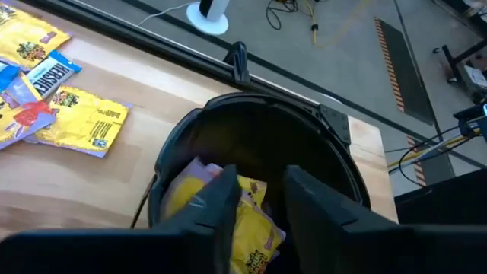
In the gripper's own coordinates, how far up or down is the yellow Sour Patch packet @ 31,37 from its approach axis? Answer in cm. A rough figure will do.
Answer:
You'd move 6 centimeters up.
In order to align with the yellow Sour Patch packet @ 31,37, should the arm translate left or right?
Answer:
Left, that's it.
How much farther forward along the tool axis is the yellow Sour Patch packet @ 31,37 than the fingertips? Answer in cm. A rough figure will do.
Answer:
Around 20 centimeters forward.
